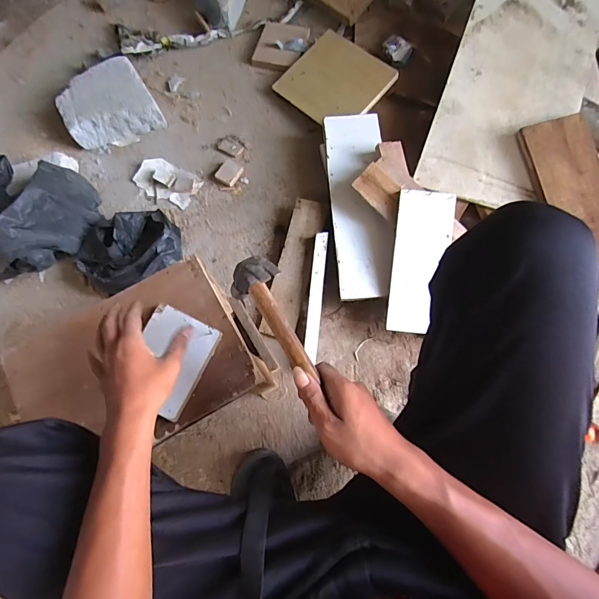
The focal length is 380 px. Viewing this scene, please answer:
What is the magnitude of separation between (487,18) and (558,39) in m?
0.15

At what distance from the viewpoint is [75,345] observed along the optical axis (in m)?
0.55

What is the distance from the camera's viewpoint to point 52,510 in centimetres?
36.3

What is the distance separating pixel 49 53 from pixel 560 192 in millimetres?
1259

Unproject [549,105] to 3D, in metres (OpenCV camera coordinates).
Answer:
(0.499, -0.385, 0.760)

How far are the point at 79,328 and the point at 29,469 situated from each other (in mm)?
236

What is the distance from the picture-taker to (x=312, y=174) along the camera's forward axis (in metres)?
0.85

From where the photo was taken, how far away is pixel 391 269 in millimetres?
718

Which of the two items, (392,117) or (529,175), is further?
(392,117)

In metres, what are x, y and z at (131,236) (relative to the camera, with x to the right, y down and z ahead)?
(-0.351, -0.130, 0.796)

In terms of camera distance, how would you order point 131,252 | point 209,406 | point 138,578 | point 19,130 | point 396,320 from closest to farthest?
point 138,578 → point 209,406 → point 396,320 → point 131,252 → point 19,130

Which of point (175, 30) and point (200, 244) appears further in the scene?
point (175, 30)

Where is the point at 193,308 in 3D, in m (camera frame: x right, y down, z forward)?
(-0.158, 0.014, 0.567)

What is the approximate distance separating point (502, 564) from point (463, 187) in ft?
2.15

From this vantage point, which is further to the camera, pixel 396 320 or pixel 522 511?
pixel 396 320

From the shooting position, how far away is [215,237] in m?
0.83

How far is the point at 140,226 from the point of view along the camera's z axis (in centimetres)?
80.4

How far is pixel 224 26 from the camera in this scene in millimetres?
951

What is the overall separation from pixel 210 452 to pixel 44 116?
91.2 centimetres

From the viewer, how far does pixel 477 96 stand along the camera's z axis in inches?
30.49

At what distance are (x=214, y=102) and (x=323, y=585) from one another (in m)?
0.96

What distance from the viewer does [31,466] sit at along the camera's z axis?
37.1 centimetres

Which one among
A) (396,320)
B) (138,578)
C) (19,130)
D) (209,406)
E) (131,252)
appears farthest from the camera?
(19,130)
